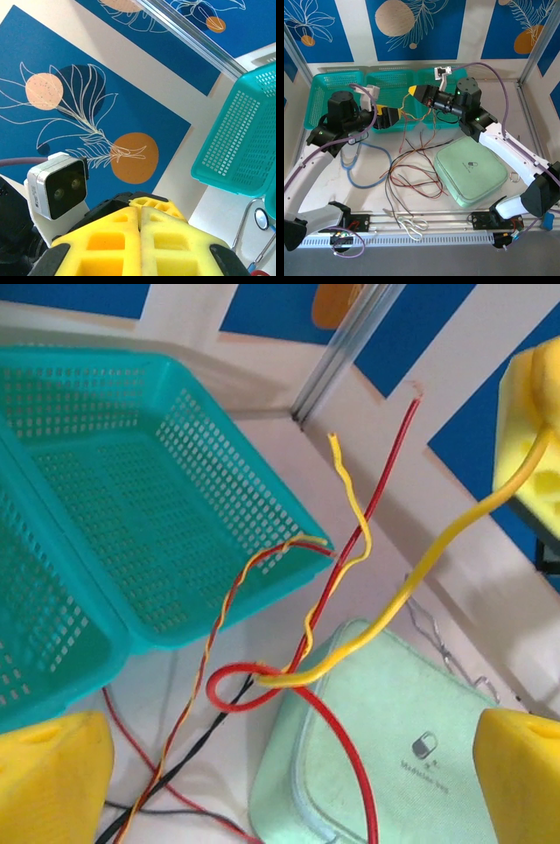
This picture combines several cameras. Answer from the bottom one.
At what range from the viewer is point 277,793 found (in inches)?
14.68

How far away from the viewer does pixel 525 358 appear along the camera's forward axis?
9.8 cm

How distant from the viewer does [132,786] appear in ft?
1.235

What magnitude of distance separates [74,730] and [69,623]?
0.989 feet

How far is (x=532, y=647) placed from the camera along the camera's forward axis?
2.436 ft

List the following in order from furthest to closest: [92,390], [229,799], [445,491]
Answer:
[445,491] → [92,390] → [229,799]

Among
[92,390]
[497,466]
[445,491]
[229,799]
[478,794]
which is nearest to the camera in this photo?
[497,466]

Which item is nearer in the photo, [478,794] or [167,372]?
[478,794]

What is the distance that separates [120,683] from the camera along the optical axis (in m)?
0.421

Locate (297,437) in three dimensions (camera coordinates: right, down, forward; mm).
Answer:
(33, -232, 839)

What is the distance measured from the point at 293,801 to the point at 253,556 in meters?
0.293

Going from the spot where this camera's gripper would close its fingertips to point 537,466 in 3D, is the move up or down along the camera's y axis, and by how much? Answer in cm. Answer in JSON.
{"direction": "up", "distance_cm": 5.8}

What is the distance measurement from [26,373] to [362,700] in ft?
1.537

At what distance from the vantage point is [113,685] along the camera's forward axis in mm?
417

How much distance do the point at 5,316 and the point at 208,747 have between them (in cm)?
47.5

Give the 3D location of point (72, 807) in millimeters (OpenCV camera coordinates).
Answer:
(-36, 43, 80)

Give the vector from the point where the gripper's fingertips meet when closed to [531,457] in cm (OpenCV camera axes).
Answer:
(5.1, -5.8, 0.4)

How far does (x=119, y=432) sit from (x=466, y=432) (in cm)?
52.8

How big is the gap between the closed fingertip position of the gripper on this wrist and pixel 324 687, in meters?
0.338

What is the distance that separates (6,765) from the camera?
0.072 metres

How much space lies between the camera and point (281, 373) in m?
0.808

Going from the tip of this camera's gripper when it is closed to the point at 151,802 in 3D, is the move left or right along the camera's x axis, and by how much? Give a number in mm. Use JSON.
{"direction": "left", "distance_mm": 109}

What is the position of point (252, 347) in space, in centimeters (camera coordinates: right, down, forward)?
(-4.3, -33.8, 71.3)

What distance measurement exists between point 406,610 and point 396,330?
47.0 centimetres

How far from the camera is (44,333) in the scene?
502 millimetres
